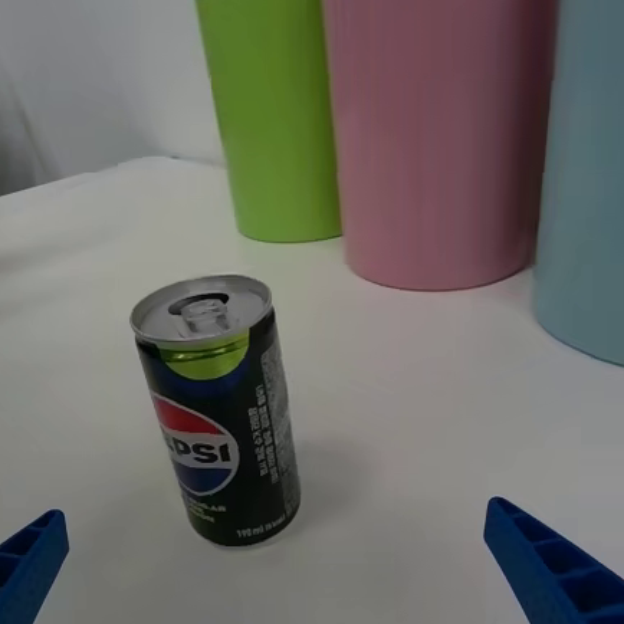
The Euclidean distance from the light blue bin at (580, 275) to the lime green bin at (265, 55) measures 297 mm.
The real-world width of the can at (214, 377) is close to 49 mm.
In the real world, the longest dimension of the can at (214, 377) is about 111 mm.
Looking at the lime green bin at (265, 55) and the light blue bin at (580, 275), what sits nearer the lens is the light blue bin.
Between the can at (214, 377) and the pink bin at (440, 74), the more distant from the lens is the pink bin.
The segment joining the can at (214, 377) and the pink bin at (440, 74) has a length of 260 mm.
